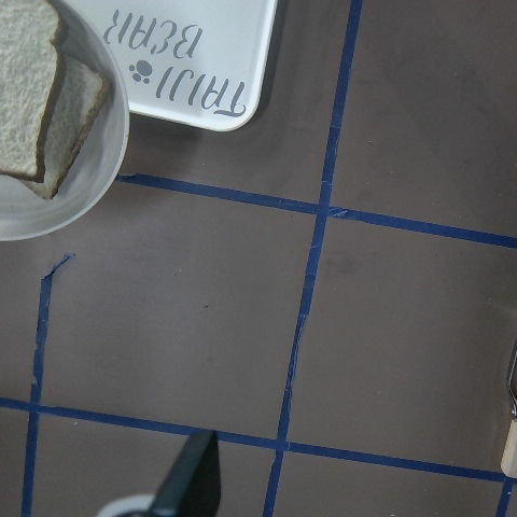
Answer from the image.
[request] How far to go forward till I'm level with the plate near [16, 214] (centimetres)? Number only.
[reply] 22.0
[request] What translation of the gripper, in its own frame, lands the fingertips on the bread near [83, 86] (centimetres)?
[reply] left by 17.9 / up by 15.3 / forward by 19.3
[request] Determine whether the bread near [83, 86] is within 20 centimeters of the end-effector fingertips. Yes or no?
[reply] No
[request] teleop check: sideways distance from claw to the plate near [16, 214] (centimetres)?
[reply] left by 24.7
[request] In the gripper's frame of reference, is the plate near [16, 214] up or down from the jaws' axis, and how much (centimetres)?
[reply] up by 6.6
